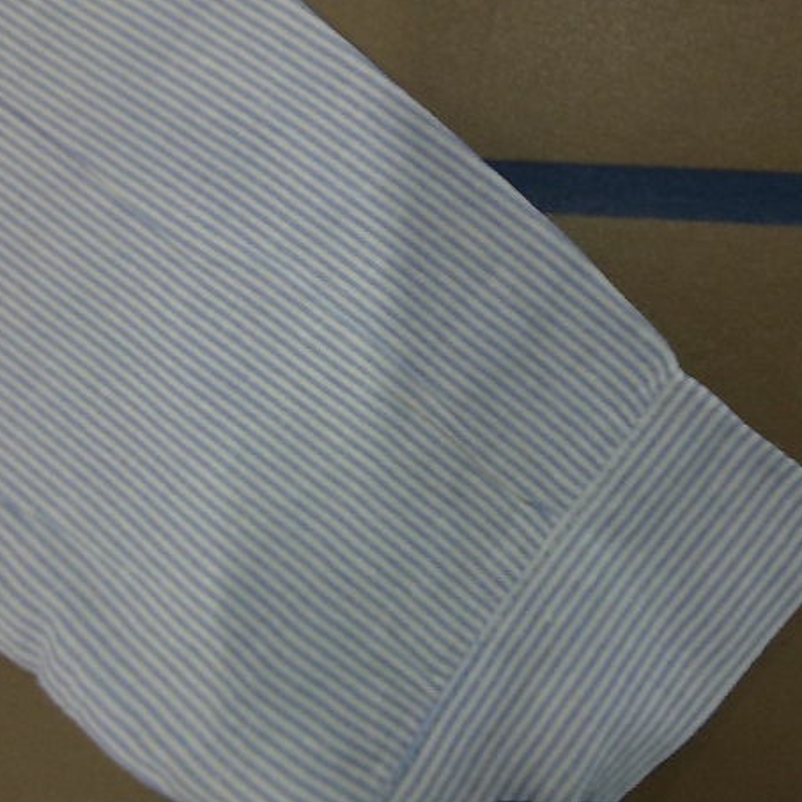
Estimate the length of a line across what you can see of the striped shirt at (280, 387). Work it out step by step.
Physical size ~ 13.3 cm
Edges: (34, 672), (478, 160)
Size in pixels = sqrt((478 - 34)**2 + (672 - 160)**2) = 678 px
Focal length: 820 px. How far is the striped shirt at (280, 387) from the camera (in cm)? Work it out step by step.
Distance = focal length * physical size / size in pixels = 820 * 13.3 / 678 = 16.1 cm
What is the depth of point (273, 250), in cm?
16.2
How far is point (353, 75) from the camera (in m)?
0.16
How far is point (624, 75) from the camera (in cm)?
15.7
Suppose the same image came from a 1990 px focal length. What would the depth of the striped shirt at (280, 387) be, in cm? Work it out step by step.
Distance = focal length * physical size / size in pixels = 1990 * 13.3 / 678 = 39.0 cm
